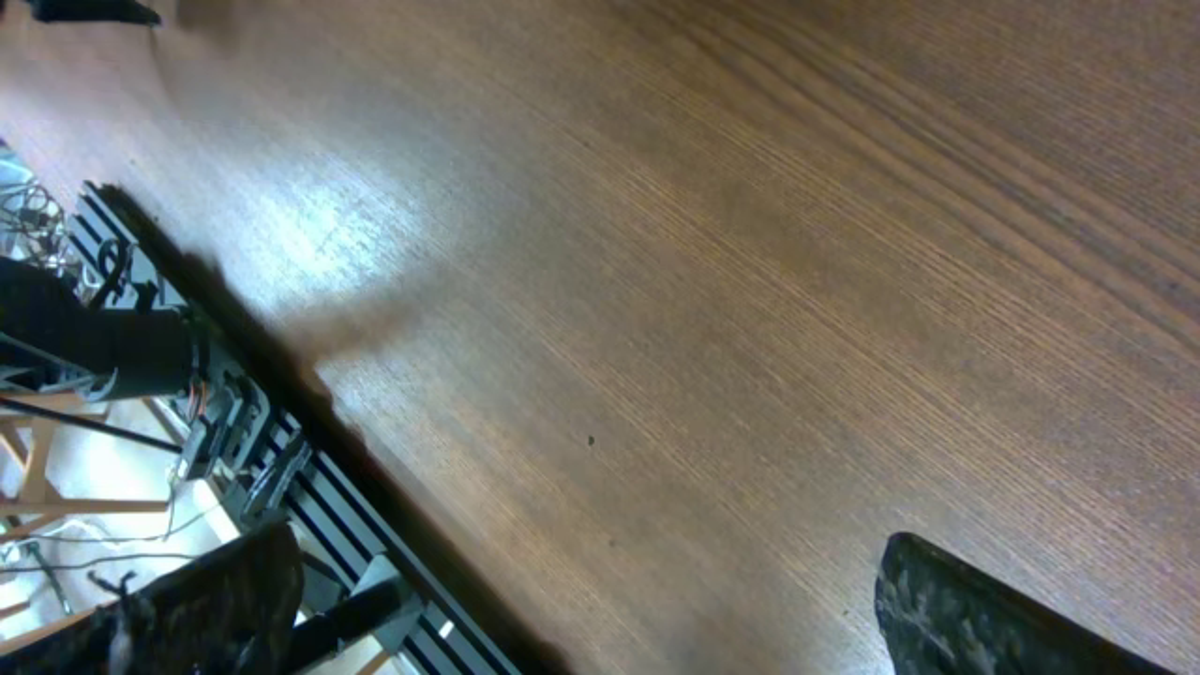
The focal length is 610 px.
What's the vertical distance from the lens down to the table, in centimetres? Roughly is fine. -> 31 cm.
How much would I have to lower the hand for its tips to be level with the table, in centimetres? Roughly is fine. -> 22 cm.
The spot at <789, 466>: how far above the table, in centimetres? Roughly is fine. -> 0 cm.
